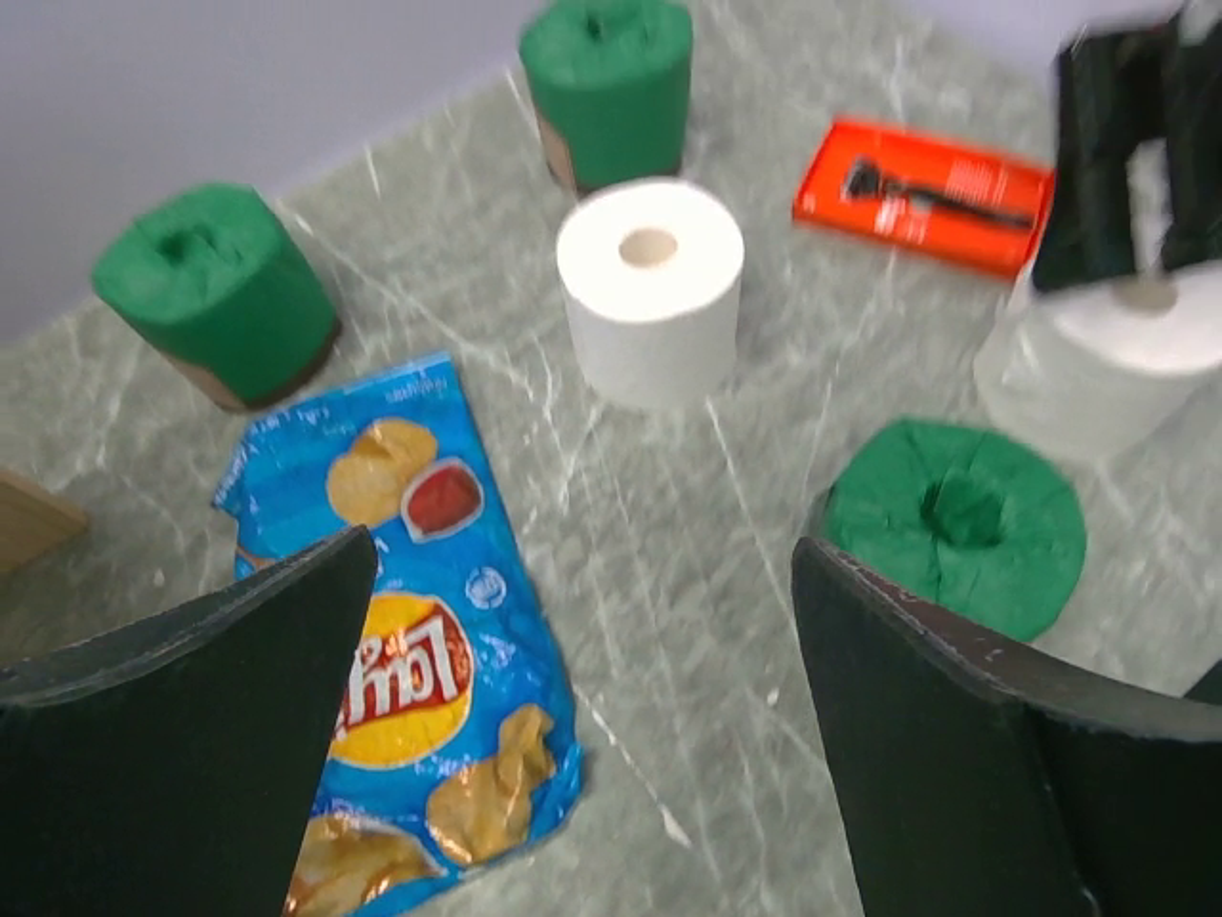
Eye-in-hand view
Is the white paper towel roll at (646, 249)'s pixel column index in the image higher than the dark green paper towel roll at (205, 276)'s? yes
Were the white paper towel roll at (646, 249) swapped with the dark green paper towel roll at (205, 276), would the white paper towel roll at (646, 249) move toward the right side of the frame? no
